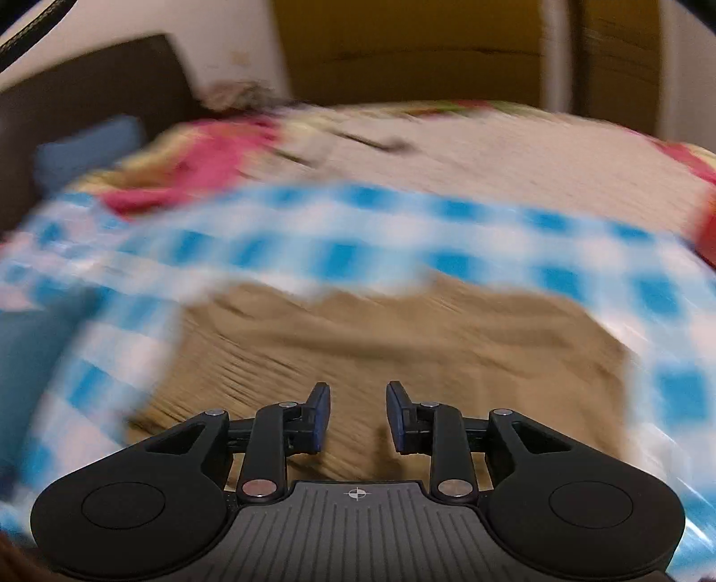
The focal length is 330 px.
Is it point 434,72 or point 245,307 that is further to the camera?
point 434,72

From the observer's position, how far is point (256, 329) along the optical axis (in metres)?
0.257

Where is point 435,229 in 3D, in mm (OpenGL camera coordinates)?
(83, 87, -346)

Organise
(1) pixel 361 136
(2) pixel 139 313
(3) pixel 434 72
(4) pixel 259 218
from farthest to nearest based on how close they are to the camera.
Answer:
(3) pixel 434 72, (1) pixel 361 136, (4) pixel 259 218, (2) pixel 139 313

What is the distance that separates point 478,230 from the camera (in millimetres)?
336

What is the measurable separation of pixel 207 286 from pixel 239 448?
0.974ft

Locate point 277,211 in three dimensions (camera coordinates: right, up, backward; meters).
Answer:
(-0.103, 0.127, -0.406)

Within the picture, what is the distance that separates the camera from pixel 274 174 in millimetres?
473

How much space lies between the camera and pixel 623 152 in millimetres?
472

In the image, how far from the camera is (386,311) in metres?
0.242

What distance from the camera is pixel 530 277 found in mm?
281

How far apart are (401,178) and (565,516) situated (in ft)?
1.413

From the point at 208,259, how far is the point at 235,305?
0.139 m

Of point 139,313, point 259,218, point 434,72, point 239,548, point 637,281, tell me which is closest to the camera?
point 239,548

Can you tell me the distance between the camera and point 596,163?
44.7 cm

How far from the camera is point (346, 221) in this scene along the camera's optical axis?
370 millimetres

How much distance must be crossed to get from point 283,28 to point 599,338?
7.588ft

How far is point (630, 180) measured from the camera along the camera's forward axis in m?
0.396

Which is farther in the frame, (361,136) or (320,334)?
(361,136)

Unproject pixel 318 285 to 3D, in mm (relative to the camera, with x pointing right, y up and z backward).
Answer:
(-37, 24, -316)

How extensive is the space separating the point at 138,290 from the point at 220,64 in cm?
154.8

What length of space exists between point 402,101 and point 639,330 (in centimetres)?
194.9

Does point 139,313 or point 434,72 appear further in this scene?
point 434,72
